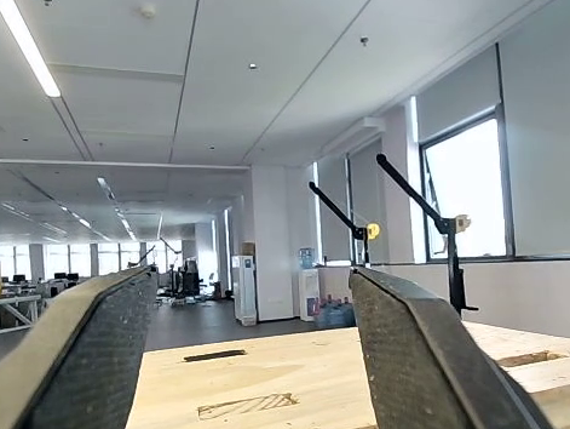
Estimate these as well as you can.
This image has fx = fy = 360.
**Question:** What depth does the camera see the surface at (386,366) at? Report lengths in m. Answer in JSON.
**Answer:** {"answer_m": 0.076}

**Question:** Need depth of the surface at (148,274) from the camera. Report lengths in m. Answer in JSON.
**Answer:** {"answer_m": 0.092}

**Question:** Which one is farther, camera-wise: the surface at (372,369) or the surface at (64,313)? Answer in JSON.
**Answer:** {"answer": "surface at (372,369)"}

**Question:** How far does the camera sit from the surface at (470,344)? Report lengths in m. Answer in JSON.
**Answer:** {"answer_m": 0.063}

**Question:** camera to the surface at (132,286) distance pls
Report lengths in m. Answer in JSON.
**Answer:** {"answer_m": 0.081}

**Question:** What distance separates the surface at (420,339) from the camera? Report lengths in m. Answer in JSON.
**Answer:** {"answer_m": 0.065}

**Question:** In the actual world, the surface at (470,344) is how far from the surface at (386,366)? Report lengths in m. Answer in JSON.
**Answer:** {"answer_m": 0.019}

